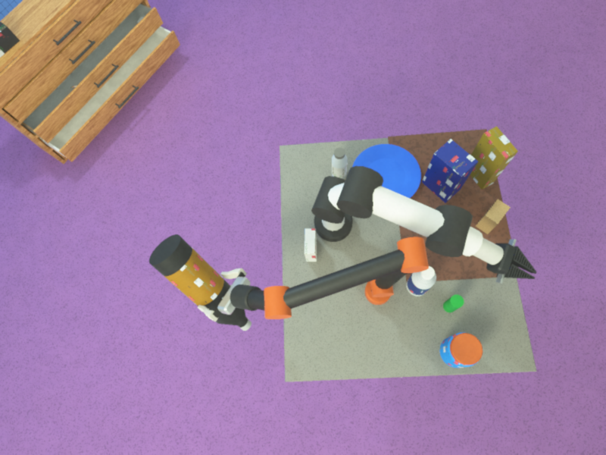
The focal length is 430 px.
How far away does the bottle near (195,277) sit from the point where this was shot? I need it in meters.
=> 0.96 metres.
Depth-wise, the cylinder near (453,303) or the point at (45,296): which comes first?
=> The cylinder near (453,303).
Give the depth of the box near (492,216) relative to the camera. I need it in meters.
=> 1.14 metres.
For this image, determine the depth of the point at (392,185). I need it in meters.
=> 1.27 metres.
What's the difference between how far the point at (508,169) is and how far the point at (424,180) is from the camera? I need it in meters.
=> 0.85 metres.
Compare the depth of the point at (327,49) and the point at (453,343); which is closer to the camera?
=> The point at (453,343).
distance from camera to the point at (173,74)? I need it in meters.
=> 2.45 metres.
